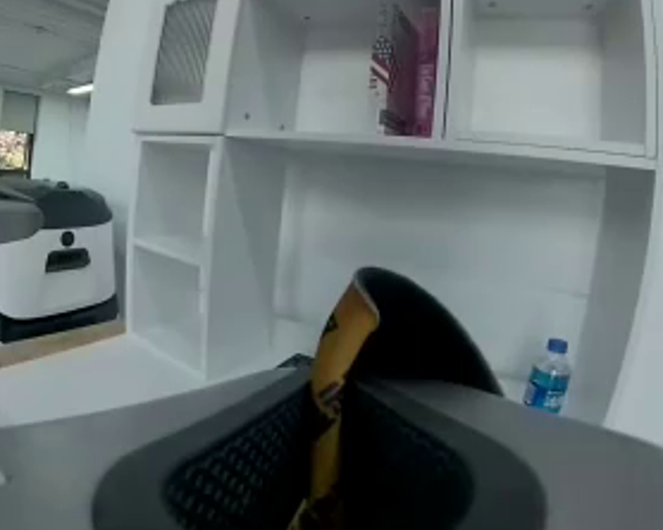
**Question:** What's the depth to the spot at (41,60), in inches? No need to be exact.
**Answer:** 133 in.

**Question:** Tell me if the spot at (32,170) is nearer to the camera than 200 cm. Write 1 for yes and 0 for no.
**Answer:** 0

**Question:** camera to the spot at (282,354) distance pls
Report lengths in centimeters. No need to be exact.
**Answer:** I'd estimate 91 cm.

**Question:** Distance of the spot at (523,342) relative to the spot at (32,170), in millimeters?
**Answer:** Somewhere around 7094 mm.

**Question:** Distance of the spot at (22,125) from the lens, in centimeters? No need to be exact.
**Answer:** 457 cm from the camera.

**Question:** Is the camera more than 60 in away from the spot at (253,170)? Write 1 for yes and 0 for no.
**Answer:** 0

